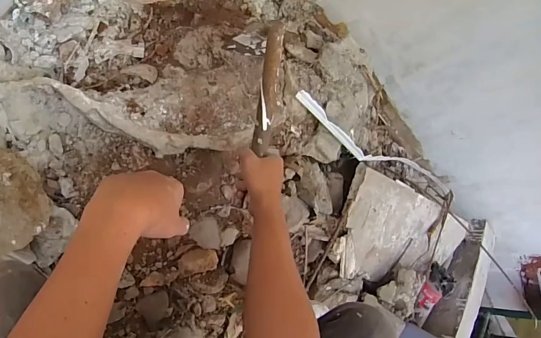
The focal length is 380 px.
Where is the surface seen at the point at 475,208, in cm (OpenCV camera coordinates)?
(69.7, 11.6, 113.1)

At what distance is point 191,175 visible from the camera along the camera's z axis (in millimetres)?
650

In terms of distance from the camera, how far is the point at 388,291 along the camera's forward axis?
2.882ft

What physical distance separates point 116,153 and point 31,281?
0.347m

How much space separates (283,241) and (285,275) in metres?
0.048

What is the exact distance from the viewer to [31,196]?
17.19 inches

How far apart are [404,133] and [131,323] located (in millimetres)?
812

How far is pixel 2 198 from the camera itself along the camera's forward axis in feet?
1.311

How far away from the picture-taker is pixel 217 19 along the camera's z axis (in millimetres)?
734

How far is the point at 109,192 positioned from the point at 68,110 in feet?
1.105

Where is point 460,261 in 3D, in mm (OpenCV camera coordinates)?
(640, 274, 1105)

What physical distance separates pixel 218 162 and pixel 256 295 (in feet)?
0.977

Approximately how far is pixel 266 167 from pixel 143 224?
29.4 centimetres

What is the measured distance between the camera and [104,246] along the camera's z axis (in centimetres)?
26.7

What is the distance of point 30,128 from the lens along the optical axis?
505 mm

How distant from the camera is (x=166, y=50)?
0.708 meters

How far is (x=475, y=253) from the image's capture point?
109.4 centimetres

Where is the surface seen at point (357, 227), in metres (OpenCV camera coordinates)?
(0.200, 0.126, 0.839)
